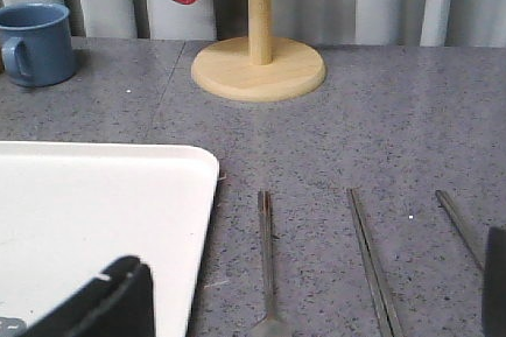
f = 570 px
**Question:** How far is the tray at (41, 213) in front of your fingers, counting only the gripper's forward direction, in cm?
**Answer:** 28.1 cm

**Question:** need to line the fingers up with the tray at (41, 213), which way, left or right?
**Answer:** left

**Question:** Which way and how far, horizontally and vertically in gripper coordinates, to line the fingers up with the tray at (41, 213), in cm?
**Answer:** 20.5 cm left and 13.3 cm down

